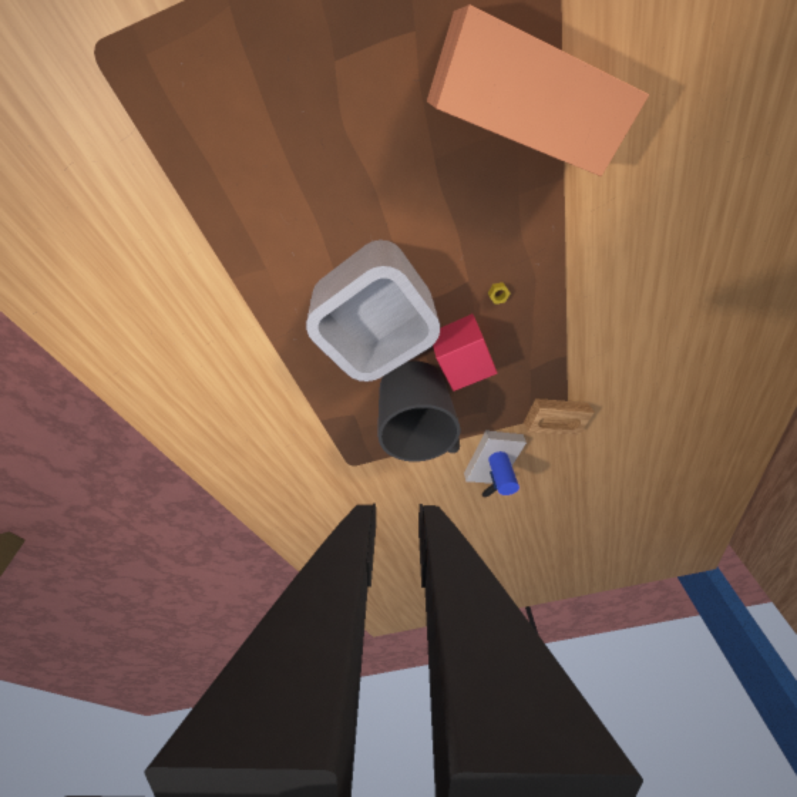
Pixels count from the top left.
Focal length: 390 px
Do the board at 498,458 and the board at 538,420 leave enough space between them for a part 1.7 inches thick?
no
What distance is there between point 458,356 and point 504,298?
2.7 inches
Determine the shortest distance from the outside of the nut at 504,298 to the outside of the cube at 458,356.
0.9 inches
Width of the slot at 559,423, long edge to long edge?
0.7 inches
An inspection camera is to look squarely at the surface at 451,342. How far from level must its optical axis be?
1°
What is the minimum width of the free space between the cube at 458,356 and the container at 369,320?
0.8 inches
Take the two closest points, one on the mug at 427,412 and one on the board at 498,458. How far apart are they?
2.2 inches
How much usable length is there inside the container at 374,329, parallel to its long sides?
2.9 inches
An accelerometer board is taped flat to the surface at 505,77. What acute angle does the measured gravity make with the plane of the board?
90°
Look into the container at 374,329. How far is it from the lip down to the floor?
1.7 inches
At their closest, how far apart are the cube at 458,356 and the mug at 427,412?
0.3 inches
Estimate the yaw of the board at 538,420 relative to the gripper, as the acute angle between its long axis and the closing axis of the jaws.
9°
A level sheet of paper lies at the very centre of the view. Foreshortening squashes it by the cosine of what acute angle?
42°
